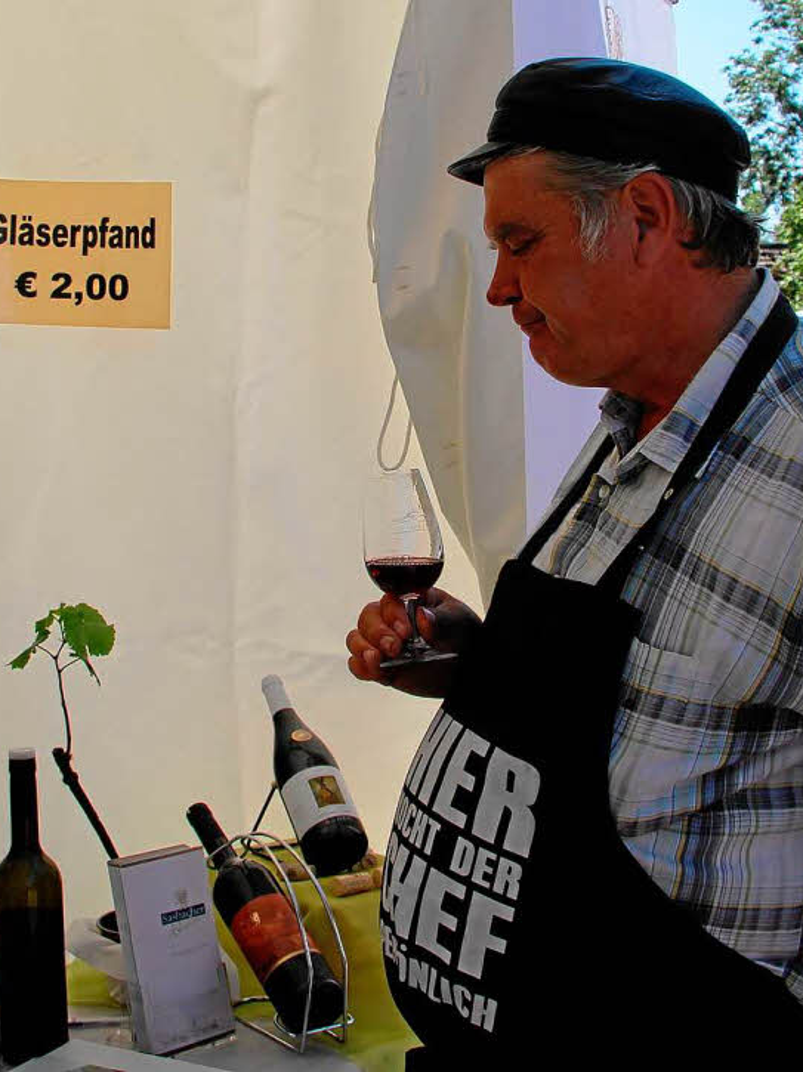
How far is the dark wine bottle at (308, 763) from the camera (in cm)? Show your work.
Endpoints: (267, 675), (346, 873)
True size ≈ 26.5 cm
Size in the image = √((346 - 267)² + (873 - 675)²) = 213 px
Focal length ≈ 1240 px
Depth = focal length · true size / size in the image = 1240 · 26.5 / 213 = 154.3 cm
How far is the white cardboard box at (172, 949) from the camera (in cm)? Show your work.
Endpoints: (151, 850), (188, 1050)
True size ≈ 22.9 cm
Size in the image = √((188 - 151)² + (1050 - 850)²) = 203 px
Depth = focal length · true size / size in the image = 1240 · 22.9 / 203 = 139.9 cm
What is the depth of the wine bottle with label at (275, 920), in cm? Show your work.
Endpoints: (200, 802), (325, 1031)
True size ≈ 29.9 cm
Size in the image = √((325 - 200)² + (1031 - 802)²) = 261 px
Depth = focal length · true size / size in the image = 1240 · 29.9 / 261 = 142.1 cm
